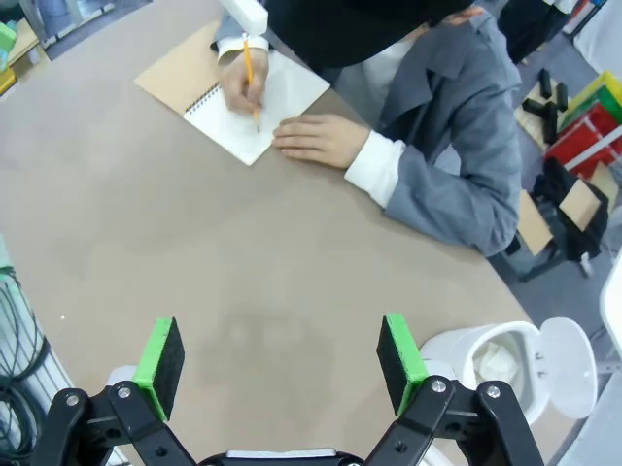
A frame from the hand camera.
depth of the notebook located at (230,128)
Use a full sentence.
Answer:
Seen from the camera, the notebook located at (230,128) lies at a depth of 517 millimetres.
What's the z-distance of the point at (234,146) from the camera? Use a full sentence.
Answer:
The range from the camera to the point at (234,146) is 509 millimetres.
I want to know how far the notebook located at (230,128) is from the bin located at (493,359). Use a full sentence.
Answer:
The direct distance between the notebook located at (230,128) and the bin located at (493,359) works out to 496 millimetres.
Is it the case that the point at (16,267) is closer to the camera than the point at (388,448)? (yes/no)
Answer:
no
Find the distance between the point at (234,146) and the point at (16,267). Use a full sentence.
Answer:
In the real scene, the point at (234,146) and the point at (16,267) are separated by 402 millimetres, point to point.
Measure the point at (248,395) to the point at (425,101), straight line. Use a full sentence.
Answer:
The direct distance between the point at (248,395) and the point at (425,101) works out to 490 millimetres.
